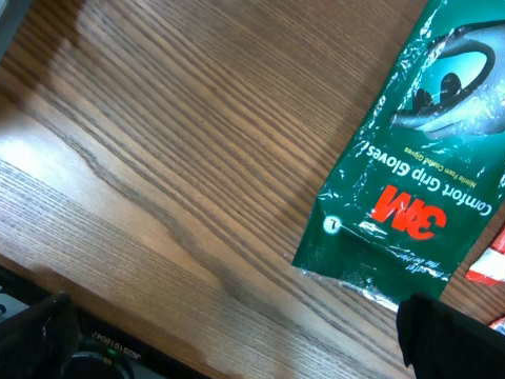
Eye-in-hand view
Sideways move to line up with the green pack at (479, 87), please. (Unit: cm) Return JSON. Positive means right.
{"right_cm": 16.5}
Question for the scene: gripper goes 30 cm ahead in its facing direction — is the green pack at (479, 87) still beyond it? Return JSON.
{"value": false}
